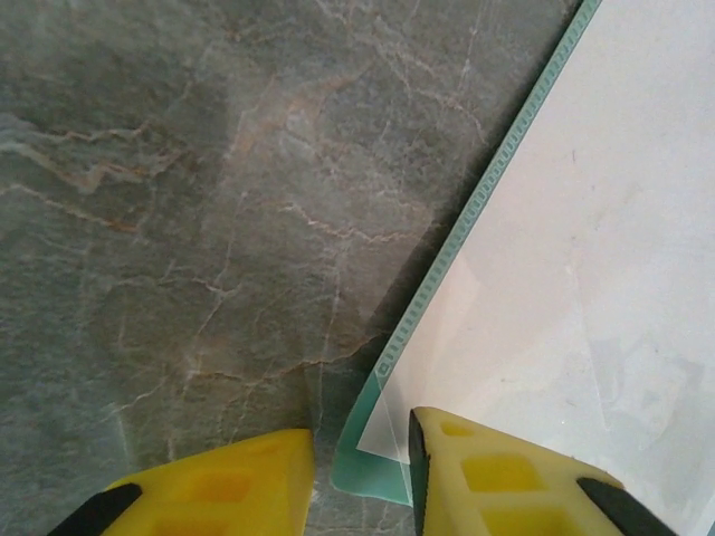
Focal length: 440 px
Quick one: depth of the sheet near <581, 258> in metres?
Approx. 0.112 m
nearer the camera? pixel <74, 261> or pixel <445, 280>
Pixel <74, 261>
Report the point-to-point distance between pixel <445, 280> and the sheet near <581, 258>. Report lengths in metres.
Approx. 0.043 m
closer one? pixel <527, 188> / pixel <93, 490>
Pixel <93, 490>
How far into the scene is pixel <585, 40>, counting from the camera in metres?
Approx. 0.096 m
From the camera, how far is pixel <293, 54> in metres?
Approx. 0.071 m
Give the depth of pixel <673, 453> relative to the camera. Report lengths in metres.
Approx. 0.165 m
